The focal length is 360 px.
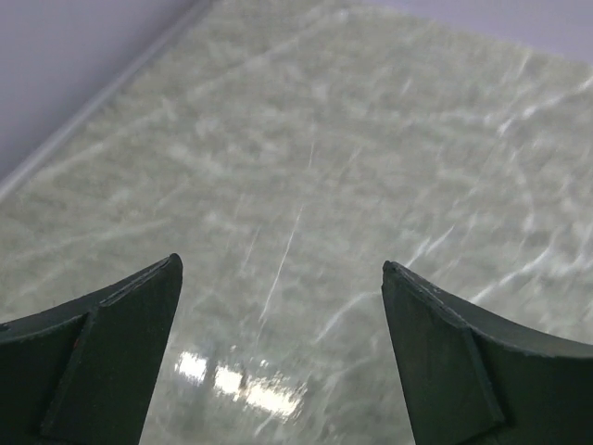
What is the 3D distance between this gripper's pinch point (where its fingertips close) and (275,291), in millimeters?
78

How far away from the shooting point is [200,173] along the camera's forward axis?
0.268m

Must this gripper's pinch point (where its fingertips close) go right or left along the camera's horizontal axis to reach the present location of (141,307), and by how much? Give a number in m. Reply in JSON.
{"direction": "left", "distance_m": 0.042}

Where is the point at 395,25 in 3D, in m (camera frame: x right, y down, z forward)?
(0.112, -0.224, 0.403)

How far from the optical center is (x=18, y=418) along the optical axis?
0.065m

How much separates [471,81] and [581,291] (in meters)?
0.222

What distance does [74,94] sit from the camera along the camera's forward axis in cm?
32.6

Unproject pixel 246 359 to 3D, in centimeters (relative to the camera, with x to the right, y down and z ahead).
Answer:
(-2.7, 7.4, 20.1)

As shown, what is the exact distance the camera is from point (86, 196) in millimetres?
250

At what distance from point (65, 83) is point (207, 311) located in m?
0.251

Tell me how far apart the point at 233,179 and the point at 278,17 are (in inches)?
9.11

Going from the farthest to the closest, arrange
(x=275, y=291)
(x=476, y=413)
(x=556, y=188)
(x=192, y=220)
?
1. (x=556, y=188)
2. (x=192, y=220)
3. (x=275, y=291)
4. (x=476, y=413)

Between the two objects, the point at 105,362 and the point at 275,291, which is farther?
the point at 275,291

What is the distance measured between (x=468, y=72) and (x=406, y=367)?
0.347 meters

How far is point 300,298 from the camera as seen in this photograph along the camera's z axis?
0.730ft

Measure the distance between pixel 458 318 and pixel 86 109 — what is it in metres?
0.326

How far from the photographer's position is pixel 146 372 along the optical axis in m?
0.116

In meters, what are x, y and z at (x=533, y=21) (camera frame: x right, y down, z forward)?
(0.259, -0.221, 0.390)

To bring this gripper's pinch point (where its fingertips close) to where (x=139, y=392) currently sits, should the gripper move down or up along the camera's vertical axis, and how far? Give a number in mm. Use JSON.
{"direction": "down", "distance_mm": 34}

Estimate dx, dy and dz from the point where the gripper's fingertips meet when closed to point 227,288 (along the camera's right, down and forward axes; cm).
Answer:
(-3.5, 2.1, 7.2)

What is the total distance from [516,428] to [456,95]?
1.123 ft

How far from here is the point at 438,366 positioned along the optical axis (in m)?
0.092

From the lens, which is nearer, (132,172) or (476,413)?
(476,413)

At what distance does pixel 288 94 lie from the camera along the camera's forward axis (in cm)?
32.4

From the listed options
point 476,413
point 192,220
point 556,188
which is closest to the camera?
point 476,413

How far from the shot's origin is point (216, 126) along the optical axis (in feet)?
0.969

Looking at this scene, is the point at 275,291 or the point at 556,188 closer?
the point at 275,291
